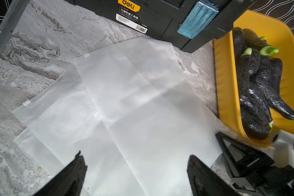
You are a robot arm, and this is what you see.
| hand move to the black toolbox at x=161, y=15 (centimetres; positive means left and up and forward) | [-5.4, +12.3, +23.0] |
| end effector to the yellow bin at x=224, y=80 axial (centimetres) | 23.1 |
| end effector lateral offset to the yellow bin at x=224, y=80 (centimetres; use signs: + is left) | -23.4 |
